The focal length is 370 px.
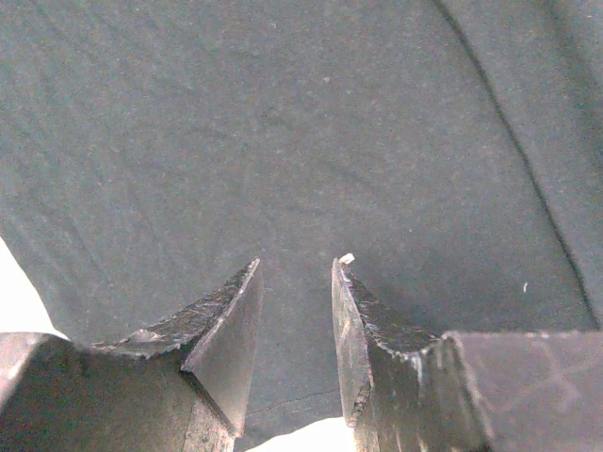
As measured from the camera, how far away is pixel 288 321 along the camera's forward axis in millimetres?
216

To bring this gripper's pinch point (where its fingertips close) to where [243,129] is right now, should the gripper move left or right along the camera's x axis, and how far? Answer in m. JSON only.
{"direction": "left", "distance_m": 0.030}

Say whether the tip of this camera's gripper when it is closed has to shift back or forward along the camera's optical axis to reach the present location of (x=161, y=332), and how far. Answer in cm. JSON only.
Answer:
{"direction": "back", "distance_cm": 7.1}

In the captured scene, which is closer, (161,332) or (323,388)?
(161,332)

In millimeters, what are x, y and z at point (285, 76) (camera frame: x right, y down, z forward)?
(-12, -75, 189)

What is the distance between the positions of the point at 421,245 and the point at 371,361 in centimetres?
14.9

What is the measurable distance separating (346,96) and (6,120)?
19.7cm

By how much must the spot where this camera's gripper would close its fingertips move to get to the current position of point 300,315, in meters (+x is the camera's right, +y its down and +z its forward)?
(0.000, 0.035, 0.065)

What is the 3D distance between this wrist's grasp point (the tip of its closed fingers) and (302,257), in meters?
0.058

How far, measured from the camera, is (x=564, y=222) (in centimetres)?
18.5

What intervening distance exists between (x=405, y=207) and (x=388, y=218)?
0.011 m

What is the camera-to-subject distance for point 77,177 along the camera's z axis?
21.5 centimetres

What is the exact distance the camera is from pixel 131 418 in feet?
0.167

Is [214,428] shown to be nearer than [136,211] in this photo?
Yes

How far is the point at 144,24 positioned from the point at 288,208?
0.123m

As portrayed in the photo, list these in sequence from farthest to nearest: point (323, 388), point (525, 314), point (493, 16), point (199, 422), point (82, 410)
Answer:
1. point (323, 388)
2. point (525, 314)
3. point (493, 16)
4. point (199, 422)
5. point (82, 410)

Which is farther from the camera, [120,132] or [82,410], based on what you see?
[120,132]

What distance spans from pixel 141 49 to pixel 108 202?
8.8cm

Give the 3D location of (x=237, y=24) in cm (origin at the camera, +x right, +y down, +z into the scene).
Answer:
(-3.6, -10.1, 18.7)

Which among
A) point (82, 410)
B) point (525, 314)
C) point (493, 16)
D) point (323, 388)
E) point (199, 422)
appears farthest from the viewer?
point (323, 388)

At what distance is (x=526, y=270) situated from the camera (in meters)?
0.192

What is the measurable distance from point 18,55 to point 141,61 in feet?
0.240

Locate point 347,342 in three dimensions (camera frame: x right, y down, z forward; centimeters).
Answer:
(1.0, 3.0, 9.3)

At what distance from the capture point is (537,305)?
195mm

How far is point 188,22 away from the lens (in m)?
0.189

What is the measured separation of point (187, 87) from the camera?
0.645ft

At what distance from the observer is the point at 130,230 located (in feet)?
0.714
